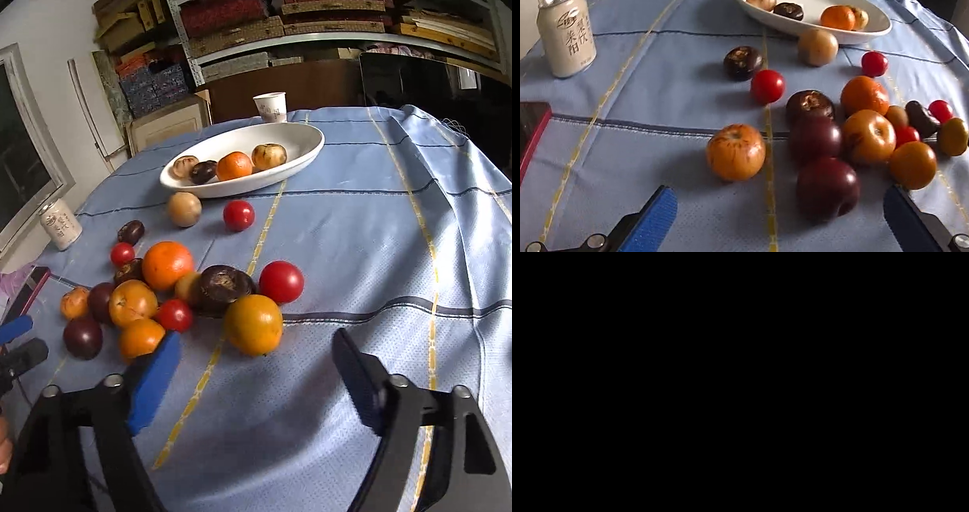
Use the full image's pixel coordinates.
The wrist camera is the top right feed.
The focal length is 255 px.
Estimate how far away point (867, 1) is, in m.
0.428
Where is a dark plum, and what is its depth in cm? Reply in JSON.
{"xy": [827, 188], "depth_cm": 13.8}
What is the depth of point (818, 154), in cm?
16.7
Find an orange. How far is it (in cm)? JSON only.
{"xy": [837, 17], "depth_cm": 31.4}
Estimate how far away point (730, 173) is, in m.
0.153
